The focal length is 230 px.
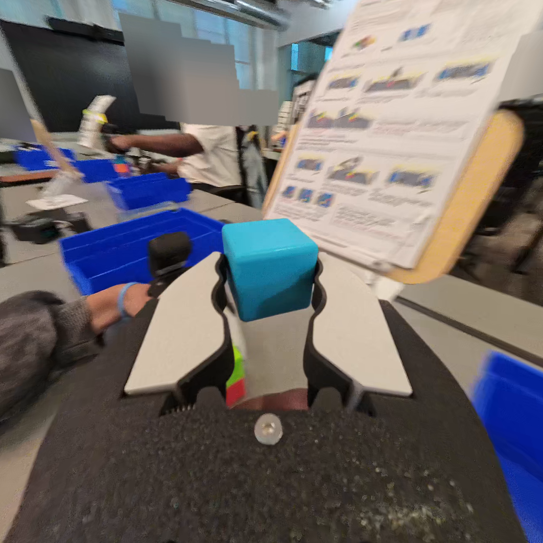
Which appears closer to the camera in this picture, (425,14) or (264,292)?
(264,292)

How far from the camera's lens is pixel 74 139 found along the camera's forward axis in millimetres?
3078

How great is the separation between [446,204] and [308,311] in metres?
0.267

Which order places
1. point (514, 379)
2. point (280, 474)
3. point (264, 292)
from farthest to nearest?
point (514, 379)
point (264, 292)
point (280, 474)

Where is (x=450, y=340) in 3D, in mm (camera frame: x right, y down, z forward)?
(297, 114, 378)

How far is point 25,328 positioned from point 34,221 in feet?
2.163

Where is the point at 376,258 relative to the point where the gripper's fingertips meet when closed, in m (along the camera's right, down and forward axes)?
(0.155, -0.010, 0.192)

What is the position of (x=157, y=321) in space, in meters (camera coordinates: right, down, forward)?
(-0.040, 0.018, 0.080)

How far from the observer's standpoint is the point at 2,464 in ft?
0.808

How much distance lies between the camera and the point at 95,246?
521 mm

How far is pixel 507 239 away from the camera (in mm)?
2229

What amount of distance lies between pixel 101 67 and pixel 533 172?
4364 mm

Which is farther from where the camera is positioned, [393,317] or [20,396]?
[20,396]

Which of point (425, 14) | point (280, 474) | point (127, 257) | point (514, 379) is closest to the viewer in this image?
point (280, 474)

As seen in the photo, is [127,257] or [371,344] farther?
[127,257]

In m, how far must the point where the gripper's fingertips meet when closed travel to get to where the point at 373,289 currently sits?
0.408

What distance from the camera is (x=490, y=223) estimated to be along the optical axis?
1.400m

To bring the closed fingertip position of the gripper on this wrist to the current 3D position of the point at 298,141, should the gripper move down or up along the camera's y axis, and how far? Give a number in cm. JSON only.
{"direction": "up", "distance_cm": 24.4}

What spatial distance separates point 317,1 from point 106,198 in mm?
5563

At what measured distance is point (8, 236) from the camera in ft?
2.480

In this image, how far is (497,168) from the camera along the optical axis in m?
0.274

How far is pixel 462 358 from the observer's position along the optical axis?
1.149ft

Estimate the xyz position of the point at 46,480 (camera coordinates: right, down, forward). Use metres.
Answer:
(-0.044, 0.041, 0.045)

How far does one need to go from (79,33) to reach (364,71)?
397.6cm

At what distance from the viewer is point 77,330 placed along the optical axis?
0.320m

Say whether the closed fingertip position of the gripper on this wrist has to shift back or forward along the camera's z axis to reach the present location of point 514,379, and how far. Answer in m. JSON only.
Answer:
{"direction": "forward", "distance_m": 0.089}

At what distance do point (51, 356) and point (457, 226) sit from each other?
1.819 ft
